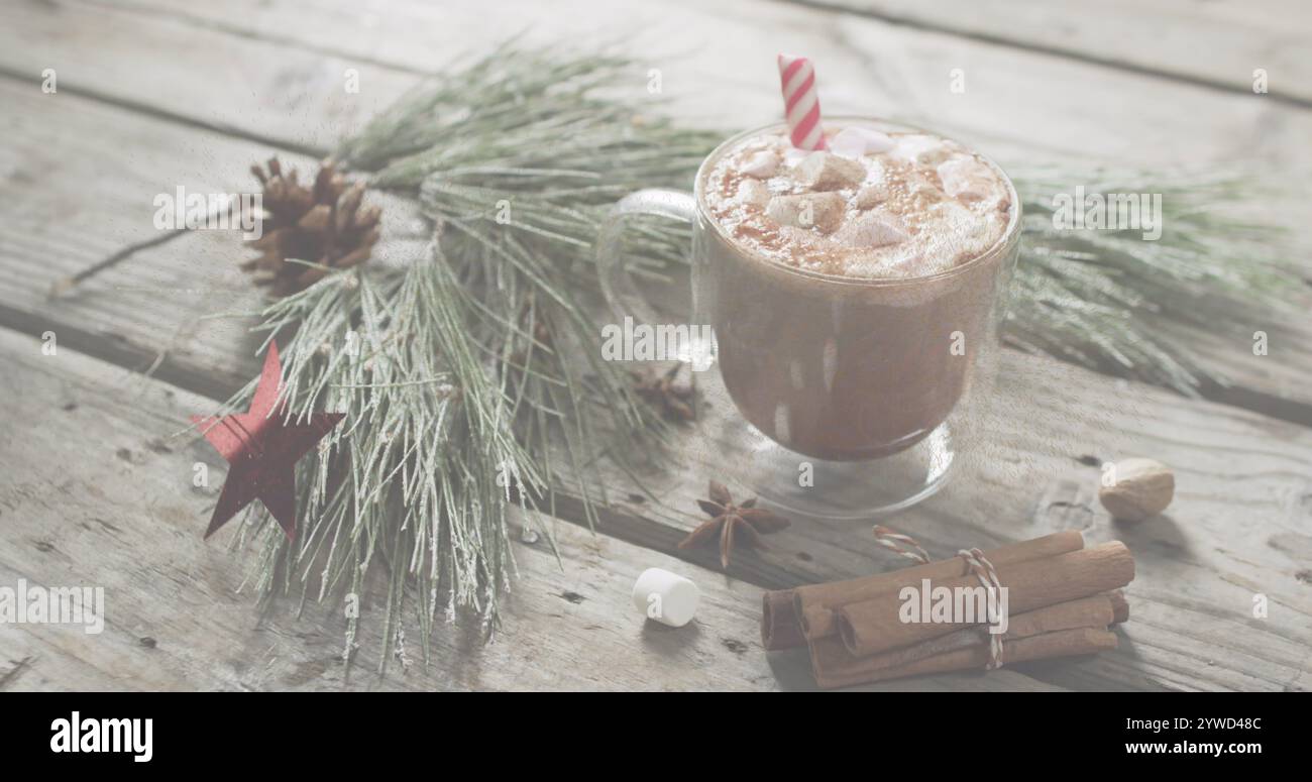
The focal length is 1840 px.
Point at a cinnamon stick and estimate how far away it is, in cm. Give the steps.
Position in the image: (825, 598)
Edges: (761, 625), (1079, 533)
Apparent size = √((1079 − 761)² + (625 − 533)²) = 331 px
Actual size ≈ 8.1 cm
Depth = focal length × actual size ÷ apparent size = 1840 × 8.1 ÷ 331 = 45.0 cm
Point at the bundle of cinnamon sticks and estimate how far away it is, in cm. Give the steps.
Position in the image: (923, 645)
Edges: (764, 642), (1133, 576)
Apparent size = √((1133 − 764)² + (642 − 576)²) = 375 px
Actual size ≈ 9.1 cm
Depth = focal length × actual size ÷ apparent size = 1840 × 9.1 ÷ 375 = 44.7 cm
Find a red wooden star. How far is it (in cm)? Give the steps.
Position in the image: (262, 450)
Edges: (208, 537), (276, 345)
Apparent size = √((276 − 208)² + (537 − 345)²) = 204 px
Actual size ≈ 5.2 cm
Depth = focal length × actual size ÷ apparent size = 1840 × 5.2 ÷ 204 = 46.9 cm
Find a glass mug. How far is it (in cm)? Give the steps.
Position in the image: (830, 357)
Edges: (597, 251), (979, 428)
Apparent size = √((979 − 597)² + (428 − 251)²) = 421 px
Actual size ≈ 10.9 cm
Depth = focal length × actual size ÷ apparent size = 1840 × 10.9 ÷ 421 = 47.6 cm
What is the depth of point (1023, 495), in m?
0.493
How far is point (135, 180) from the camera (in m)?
0.600
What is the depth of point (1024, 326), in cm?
54.7
